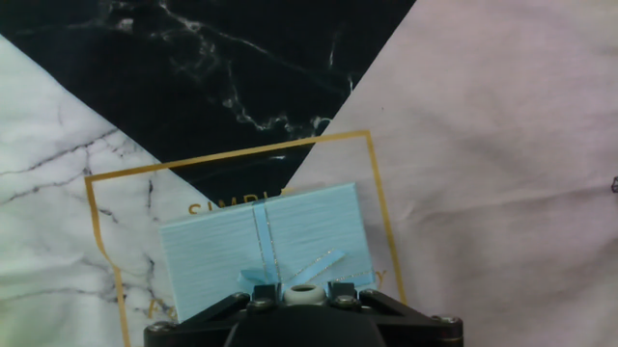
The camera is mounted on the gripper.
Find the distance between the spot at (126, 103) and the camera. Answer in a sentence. The camera sees the spot at (126, 103) at a depth of 389 millimeters.
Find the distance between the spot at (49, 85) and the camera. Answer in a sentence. The camera sees the spot at (49, 85) at a depth of 384 millimeters.
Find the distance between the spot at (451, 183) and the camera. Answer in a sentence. The camera sees the spot at (451, 183) at a depth of 407 millimeters.
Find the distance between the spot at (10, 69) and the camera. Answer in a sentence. The camera sees the spot at (10, 69) at a depth of 382 millimeters.
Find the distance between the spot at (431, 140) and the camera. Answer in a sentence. The camera sees the spot at (431, 140) at a depth of 405 millimeters.
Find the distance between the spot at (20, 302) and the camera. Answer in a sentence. The camera sees the spot at (20, 302) at a depth of 389 millimeters.
